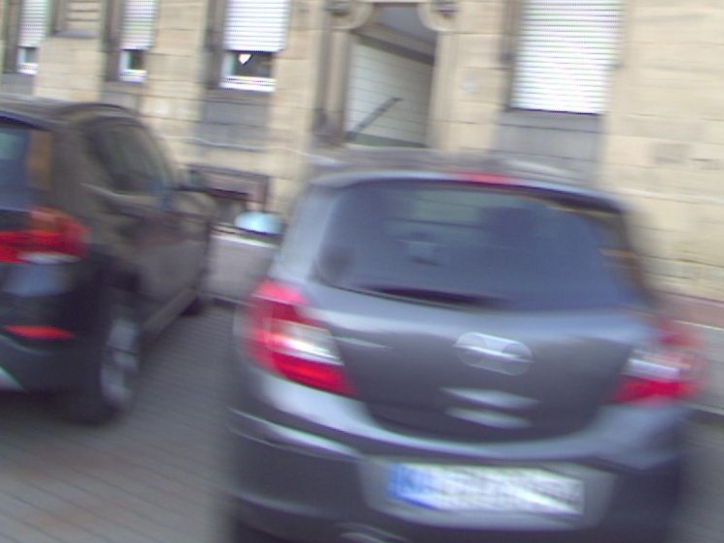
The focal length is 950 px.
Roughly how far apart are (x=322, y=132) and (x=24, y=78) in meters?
5.62

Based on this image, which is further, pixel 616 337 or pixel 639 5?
pixel 639 5

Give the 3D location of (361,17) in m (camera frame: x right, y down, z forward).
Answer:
(0.00, -2.74, 10.57)

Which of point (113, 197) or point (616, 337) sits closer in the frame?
point (616, 337)

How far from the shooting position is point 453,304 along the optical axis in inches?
118

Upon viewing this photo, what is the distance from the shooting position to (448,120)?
383 inches

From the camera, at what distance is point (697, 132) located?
8155 mm

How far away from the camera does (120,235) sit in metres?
4.74

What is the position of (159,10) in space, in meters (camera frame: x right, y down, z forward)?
(-2.58, -3.25, 12.35)

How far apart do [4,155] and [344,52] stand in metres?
6.89

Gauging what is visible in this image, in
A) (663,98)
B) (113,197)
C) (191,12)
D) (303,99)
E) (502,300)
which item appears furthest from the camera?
(191,12)

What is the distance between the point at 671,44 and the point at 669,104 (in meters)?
0.52

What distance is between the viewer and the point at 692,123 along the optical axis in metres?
8.20

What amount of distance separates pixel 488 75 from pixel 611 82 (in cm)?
130

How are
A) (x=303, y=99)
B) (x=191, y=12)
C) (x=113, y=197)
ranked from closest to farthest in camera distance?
(x=113, y=197) → (x=303, y=99) → (x=191, y=12)

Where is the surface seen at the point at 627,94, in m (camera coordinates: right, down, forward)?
(2.46, -1.57, 8.55)

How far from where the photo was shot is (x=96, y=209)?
4.59m

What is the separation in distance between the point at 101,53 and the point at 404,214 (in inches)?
425

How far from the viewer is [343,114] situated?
10.9 m

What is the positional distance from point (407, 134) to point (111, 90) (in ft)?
13.3

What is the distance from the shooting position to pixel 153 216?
549 centimetres

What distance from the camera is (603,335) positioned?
10.1ft

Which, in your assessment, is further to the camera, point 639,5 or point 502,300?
point 639,5
